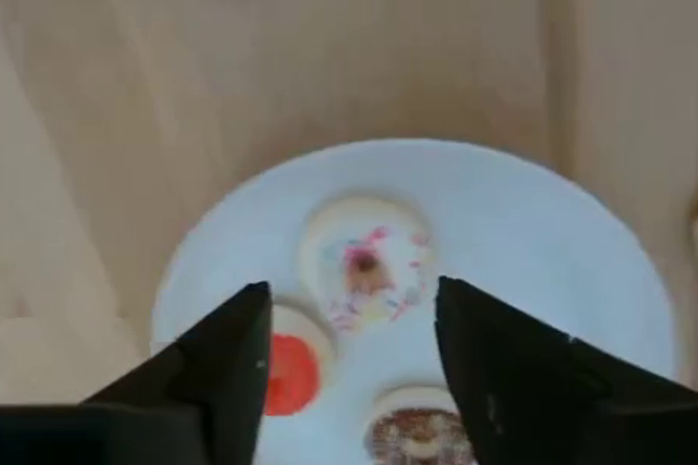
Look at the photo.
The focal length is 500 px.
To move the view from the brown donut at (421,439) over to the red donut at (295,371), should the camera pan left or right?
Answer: Left.
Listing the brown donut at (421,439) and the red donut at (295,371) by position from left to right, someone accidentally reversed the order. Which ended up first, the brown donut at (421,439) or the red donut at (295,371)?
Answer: The brown donut.
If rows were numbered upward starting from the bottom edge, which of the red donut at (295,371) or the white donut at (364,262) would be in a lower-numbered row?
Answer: The red donut.
